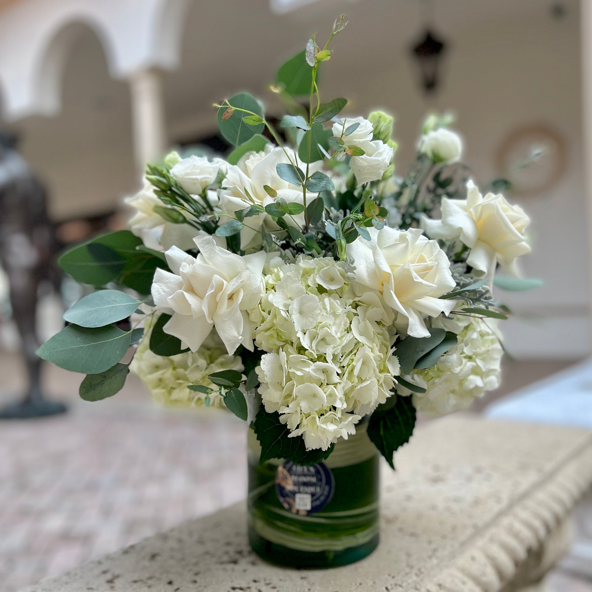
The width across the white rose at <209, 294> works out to 99 millimetres.
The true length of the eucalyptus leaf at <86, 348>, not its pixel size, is 79 millimetres.
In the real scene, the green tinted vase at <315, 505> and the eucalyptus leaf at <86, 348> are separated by 263 millimetres, point to point.
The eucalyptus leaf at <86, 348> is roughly 40 millimetres across.
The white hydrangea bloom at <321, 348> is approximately 152 millimetres in width.
